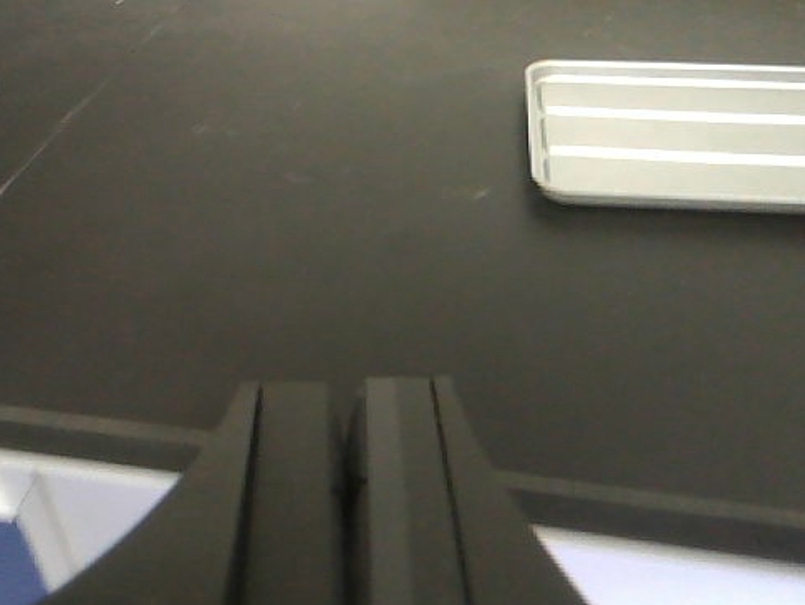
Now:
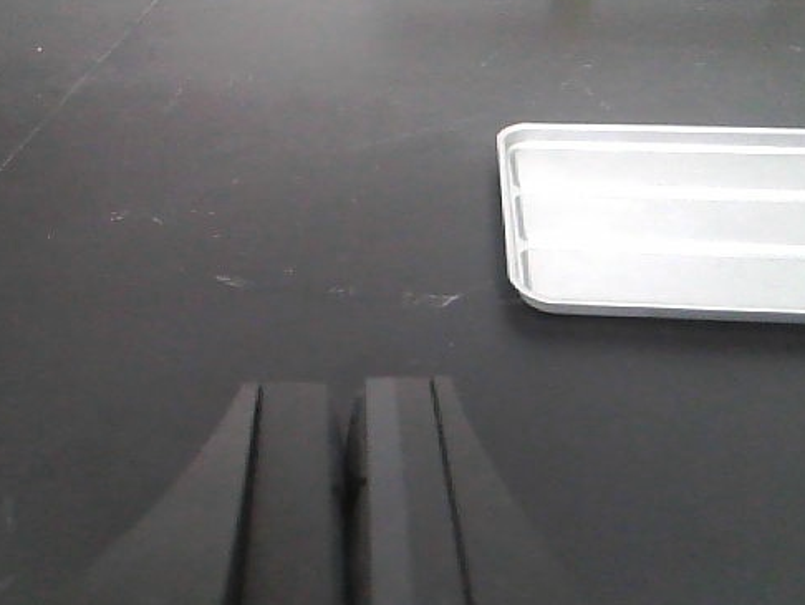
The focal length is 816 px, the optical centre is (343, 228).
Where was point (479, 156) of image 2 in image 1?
[509, 88]
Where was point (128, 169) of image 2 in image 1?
[204, 95]
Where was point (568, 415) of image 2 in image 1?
[576, 273]
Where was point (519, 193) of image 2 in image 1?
[543, 115]
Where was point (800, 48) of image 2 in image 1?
[804, 6]
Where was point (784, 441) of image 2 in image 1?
[753, 292]
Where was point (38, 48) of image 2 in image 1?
[118, 1]
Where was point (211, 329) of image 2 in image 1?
[281, 210]
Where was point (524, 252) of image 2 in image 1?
[545, 159]
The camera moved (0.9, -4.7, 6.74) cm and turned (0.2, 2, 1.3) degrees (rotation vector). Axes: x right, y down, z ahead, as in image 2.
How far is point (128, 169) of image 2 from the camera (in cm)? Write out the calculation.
Same point in image 1: (204, 95)
Lens distortion: small
With the camera's turn undone = (204, 95) rotated by (-0.2, -2, -1.3) degrees = (172, 101)
Parallax in y = 101 - 169 = -68 px
Pixels from centre = 101 - 228 = -127 px
Depth = (focal length * move down - pixels from centre * move ahead) / parallax = (816 * (-4.7) - (-127) * 6.74) / (-68) = (-3835.2 - (-855.98)) / (-68) = -2979.22 / (-68) = 43.8 cm
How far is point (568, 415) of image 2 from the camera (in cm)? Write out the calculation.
Same point in image 1: (576, 273)
Lens distortion: small
With the camera's turn undone = (576, 273) rotated by (-0.2, -2, -1.3) degrees = (547, 270)
Parallax in y = 270 - 415 = -145 px
Pixels from centre = 270 - 228 = 42 px
Depth = (focal length * move down - pixels from centre * move ahead) / parallax = (816 * (-4.7) - 42 * 6.74) / (-145) = (-3835.2 - 283.08) / (-145) = -4118.28 / (-145) = 28.4 cm
